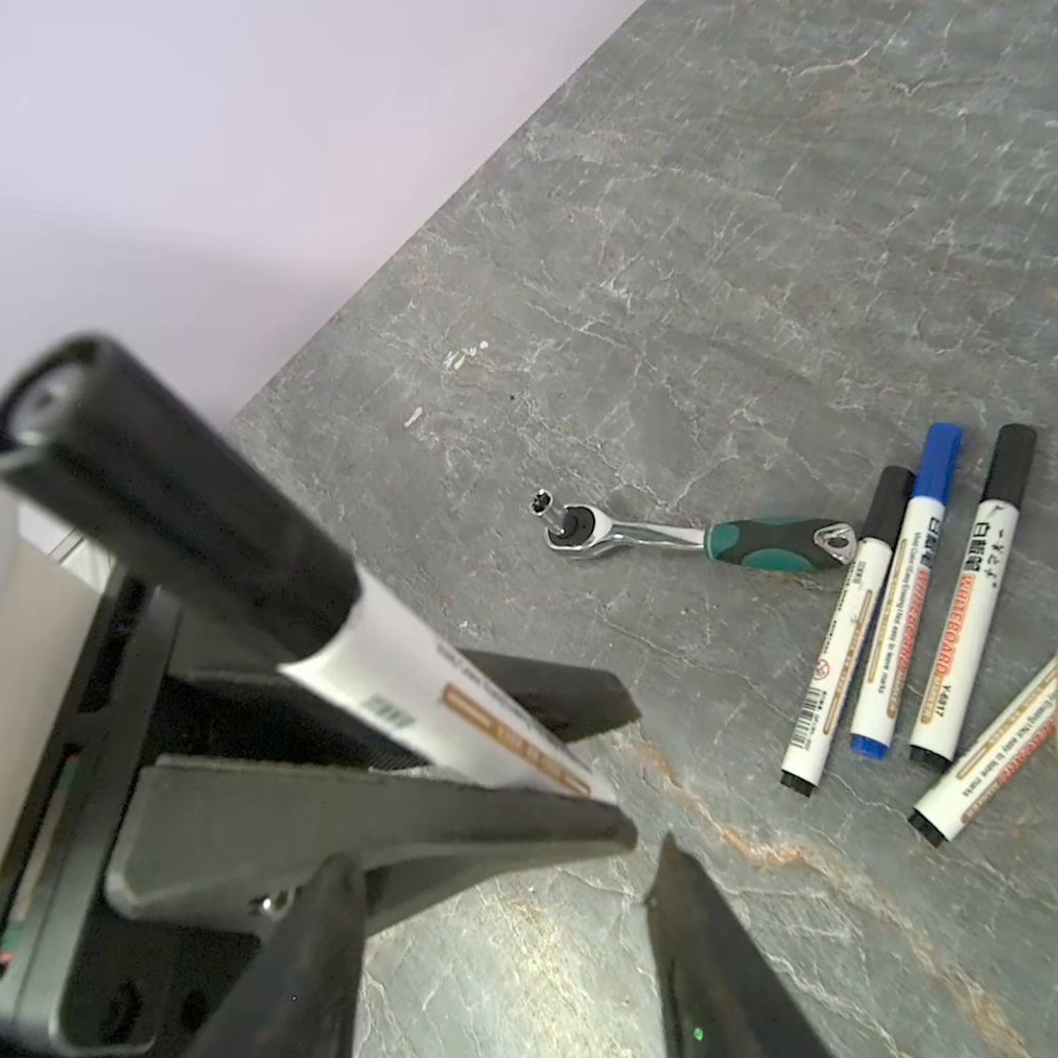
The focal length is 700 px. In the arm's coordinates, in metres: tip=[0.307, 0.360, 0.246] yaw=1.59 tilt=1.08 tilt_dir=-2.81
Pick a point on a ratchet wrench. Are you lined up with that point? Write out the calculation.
Ratchet wrench: at (783, 544)
Where the gripper would land if lowered straight down: (801, 918)
Offset right in the picture ~ 0.025 m (measured parallel to the ground, though from here the point appears left of the landing spot)
Offset up in the picture ~ 0.136 m
Picture right, in the arm's axes = (cos(yaw), sin(yaw)) = (cos(1.59), sin(1.59)) = (-0.019, 1.000)
Picture up, in the arm's axes = (-sin(yaw), cos(yaw)) = (-1.000, -0.019)
Move = offset right * picture right + offset up * picture up = 0.025 * (-0.019, 1.000) + 0.136 * (-1.000, -0.019) = (-0.136, 0.022) m
Goal = tip + move = (0.307, 0.360) + (-0.136, 0.022) = (0.171, 0.382) m
Length of the move = sqrt((-0.136)**2 + 0.022**2) = 0.138 m
Lined up (within 0.02 m)? 0.138 >= 0.02, so no
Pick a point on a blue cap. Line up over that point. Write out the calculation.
Blue cap: at (944, 440)
Where the gripper would land if lowered straight down: (801, 918)
Offset right in the picture ~ 0.096 m
Offset up in the picture ~ 0.167 m
Picture right, in the arm's axes = (cos(yaw), sin(yaw)) = (cos(1.59), sin(1.59)) = (-0.019, 1.000)
Picture up, in the arm's axes = (-sin(yaw), cos(yaw)) = (-1.000, -0.019)
Move = offset right * picture right + offset up * picture up = 0.096 * (-0.019, 1.000) + 0.167 * (-1.000, -0.019) = (-0.169, 0.093) m
Goal = tip + move = (0.307, 0.360) + (-0.169, 0.093) = (0.138, 0.453) m
Length of the move = sqrt((-0.169)**2 + 0.093**2) = 0.193 m
Lined up to begin with (within 0.02 m)? 0.193 >= 0.02, so no
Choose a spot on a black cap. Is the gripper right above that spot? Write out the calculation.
Black cap: at (1013, 448)
Where the gripper would land if lowered straight down: (801, 918)
Offset right in the picture ~ 0.118 m
Offset up in the picture ~ 0.157 m
Picture right, in the arm's axes = (cos(yaw), sin(yaw)) = (cos(1.59), sin(1.59)) = (-0.019, 1.000)
Picture up, in the arm's axes = (-sin(yaw), cos(yaw)) = (-1.000, -0.019)
Move = offset right * picture right + offset up * picture up = 0.118 * (-0.019, 1.000) + 0.157 * (-1.000, -0.019) = (-0.159, 0.115) m
Goal = tip + move = (0.307, 0.360) + (-0.159, 0.115) = (0.148, 0.475) m
Length of the move = sqrt((-0.159)**2 + 0.115**2) = 0.196 m
Lined up (within 0.02 m)? 0.196 >= 0.02, so no
